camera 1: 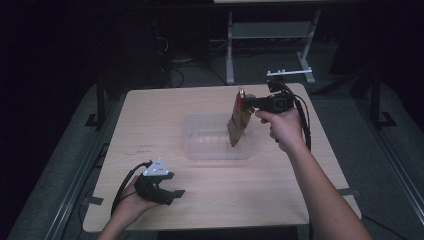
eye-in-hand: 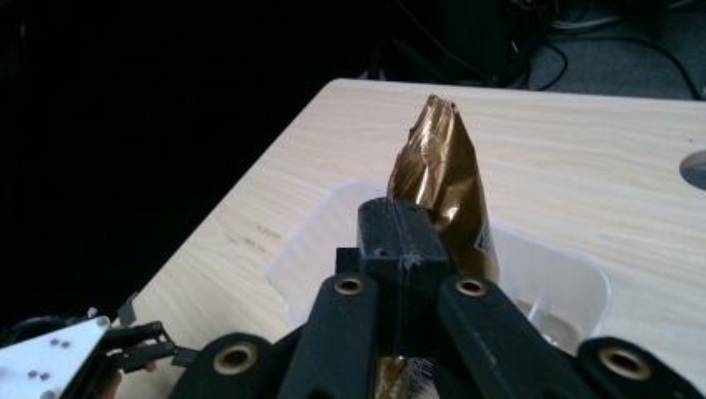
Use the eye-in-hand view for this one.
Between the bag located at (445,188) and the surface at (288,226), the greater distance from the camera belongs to the surface at (288,226).
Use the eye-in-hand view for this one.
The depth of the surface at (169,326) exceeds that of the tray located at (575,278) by 219 millimetres.
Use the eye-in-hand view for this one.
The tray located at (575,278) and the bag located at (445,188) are 178 millimetres apart.
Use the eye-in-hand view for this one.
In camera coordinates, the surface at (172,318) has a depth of 462 millimetres.
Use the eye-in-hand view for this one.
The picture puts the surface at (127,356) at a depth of 311 millimetres.
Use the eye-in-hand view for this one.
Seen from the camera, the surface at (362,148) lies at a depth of 511 millimetres.
